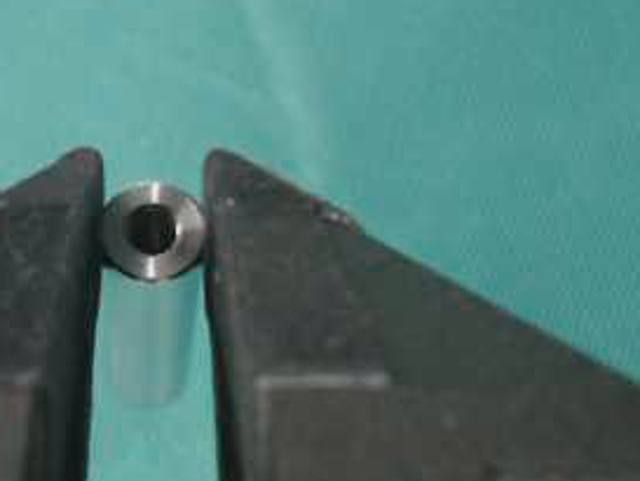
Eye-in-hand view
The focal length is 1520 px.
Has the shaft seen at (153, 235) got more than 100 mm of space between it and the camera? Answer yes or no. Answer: Yes
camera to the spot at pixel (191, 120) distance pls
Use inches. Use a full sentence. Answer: Measured from the camera, the spot at pixel (191, 120) is 11.6 in away.
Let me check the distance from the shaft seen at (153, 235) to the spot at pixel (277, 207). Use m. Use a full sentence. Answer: The straight-line distance between the shaft seen at (153, 235) and the spot at pixel (277, 207) is 0.018 m.
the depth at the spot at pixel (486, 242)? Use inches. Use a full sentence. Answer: Seen from the camera, the spot at pixel (486, 242) lies at a depth of 11.4 in.
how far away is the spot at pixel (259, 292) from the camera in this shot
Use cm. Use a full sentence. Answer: Relative to the camera, the spot at pixel (259, 292) sits at a depth of 11.5 cm.
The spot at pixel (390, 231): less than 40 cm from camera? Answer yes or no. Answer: Yes
